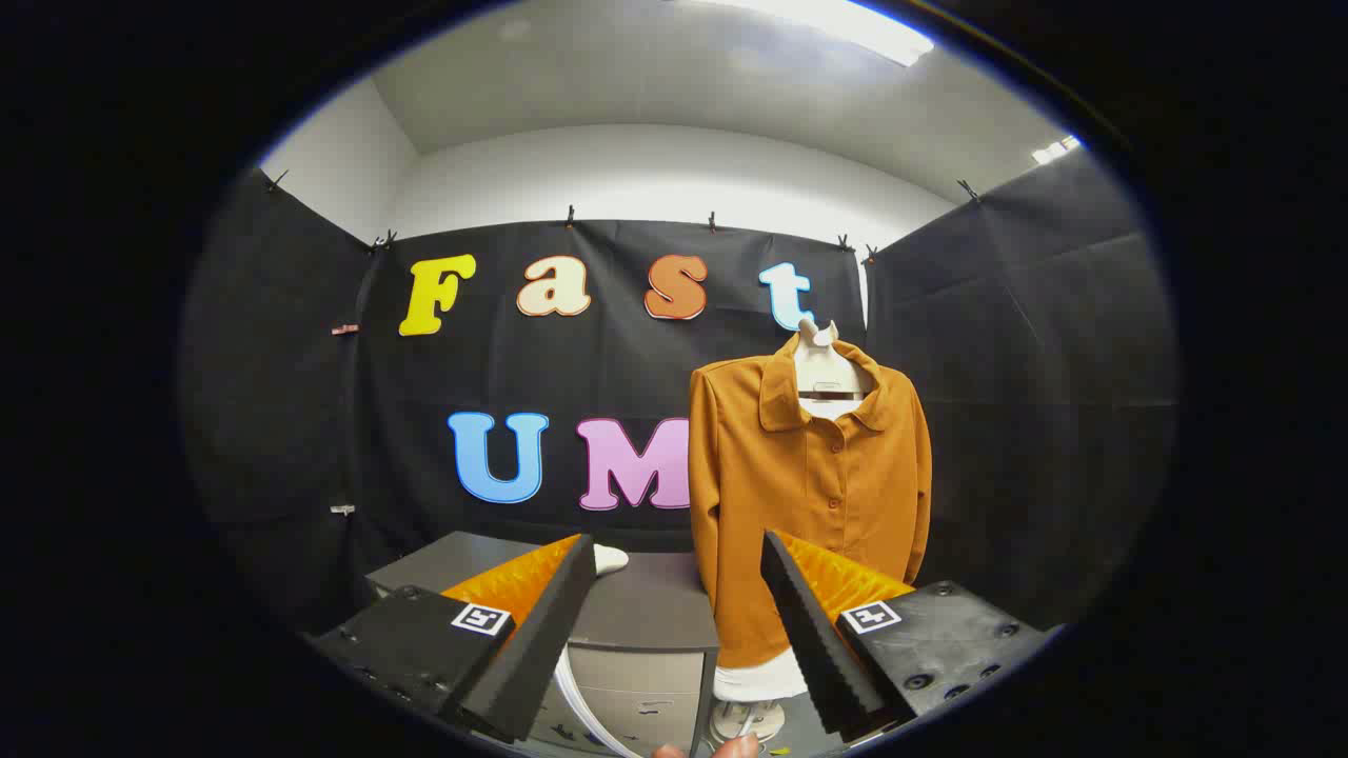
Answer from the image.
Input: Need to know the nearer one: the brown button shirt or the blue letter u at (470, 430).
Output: the brown button shirt
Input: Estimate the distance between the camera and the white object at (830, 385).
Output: 19.8 inches
